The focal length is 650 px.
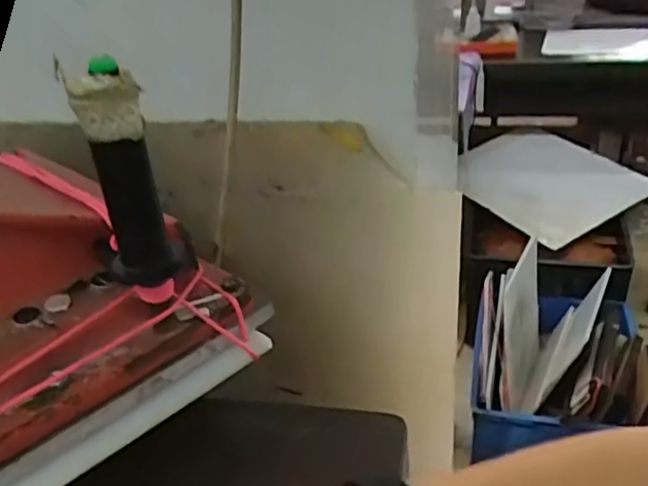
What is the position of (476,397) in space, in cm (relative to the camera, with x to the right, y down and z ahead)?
(38.8, 39.3, 165.9)

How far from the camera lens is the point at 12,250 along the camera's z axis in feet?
1.57

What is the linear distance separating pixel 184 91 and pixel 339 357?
0.33 meters

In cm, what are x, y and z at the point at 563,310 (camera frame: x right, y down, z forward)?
(75.3, 21.1, 204.9)

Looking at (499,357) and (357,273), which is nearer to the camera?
(357,273)

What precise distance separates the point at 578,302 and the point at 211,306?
1801mm

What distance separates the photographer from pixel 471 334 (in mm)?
2135

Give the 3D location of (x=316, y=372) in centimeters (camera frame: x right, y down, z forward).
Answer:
(-0.9, 14.9, 74.8)

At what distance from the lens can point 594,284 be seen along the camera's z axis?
2076 mm

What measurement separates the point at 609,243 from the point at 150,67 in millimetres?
2109

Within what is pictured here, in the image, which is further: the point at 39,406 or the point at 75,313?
the point at 75,313

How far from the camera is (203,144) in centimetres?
65.8

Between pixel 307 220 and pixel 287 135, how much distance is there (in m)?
0.09

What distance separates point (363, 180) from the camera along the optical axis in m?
0.64

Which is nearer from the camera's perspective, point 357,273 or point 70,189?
point 70,189

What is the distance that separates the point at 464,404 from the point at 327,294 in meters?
1.23

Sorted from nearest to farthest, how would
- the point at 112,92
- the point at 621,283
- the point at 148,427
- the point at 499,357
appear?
1. the point at 112,92
2. the point at 148,427
3. the point at 499,357
4. the point at 621,283

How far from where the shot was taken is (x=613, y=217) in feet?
8.80

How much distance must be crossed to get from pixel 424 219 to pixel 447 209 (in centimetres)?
2.3

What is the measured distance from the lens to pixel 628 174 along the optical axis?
259.9cm

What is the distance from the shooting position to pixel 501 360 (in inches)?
65.69

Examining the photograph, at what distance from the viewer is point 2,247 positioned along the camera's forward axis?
18.81 inches

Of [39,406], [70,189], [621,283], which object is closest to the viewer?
[39,406]
